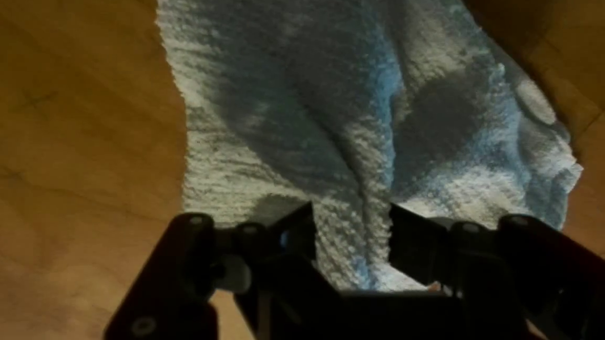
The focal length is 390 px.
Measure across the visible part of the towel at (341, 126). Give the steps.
Actual size ≈ 17.3 cm
Endpoints: (187, 126), (563, 126)
Size in the image = 563 - 187 = 376 px
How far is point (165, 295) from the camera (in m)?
0.091
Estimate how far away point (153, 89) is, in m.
0.177
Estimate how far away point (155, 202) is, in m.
0.197
